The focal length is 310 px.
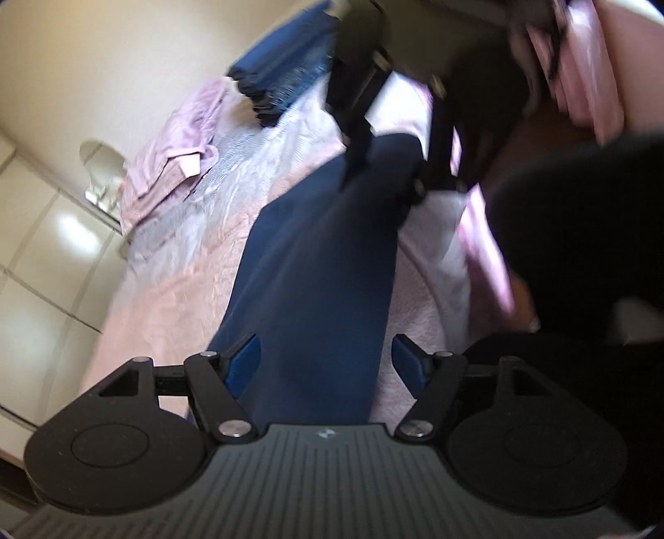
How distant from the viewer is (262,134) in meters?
0.792

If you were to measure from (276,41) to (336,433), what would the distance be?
83.7cm

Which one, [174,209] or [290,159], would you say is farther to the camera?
[174,209]

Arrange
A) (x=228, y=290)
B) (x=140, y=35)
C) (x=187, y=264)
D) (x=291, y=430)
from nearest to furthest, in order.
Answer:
1. (x=291, y=430)
2. (x=228, y=290)
3. (x=187, y=264)
4. (x=140, y=35)

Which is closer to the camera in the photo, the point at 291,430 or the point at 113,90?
the point at 291,430

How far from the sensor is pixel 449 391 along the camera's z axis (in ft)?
0.242

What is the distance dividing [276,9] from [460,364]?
1405 millimetres

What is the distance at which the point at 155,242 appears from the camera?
1079 millimetres

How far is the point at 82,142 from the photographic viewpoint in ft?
4.705

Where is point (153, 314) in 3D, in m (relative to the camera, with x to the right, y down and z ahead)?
(-0.423, 0.110, 0.665)

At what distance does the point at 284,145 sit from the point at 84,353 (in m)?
2.133

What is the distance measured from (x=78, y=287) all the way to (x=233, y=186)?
6.567ft

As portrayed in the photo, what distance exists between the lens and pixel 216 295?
1.296ft

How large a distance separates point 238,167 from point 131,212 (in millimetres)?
857

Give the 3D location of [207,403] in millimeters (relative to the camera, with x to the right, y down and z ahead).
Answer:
(-31, 34, 69)

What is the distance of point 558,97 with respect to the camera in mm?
683

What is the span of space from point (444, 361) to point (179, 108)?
1296mm

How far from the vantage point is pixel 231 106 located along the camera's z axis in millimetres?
1019

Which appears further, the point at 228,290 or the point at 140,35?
the point at 140,35

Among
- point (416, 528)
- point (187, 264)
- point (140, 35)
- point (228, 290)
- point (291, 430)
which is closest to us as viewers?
point (416, 528)

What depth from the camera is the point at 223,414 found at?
65 mm

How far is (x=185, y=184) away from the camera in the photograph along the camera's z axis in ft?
3.276

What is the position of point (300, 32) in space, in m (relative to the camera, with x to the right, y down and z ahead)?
(-0.070, -0.610, 0.624)
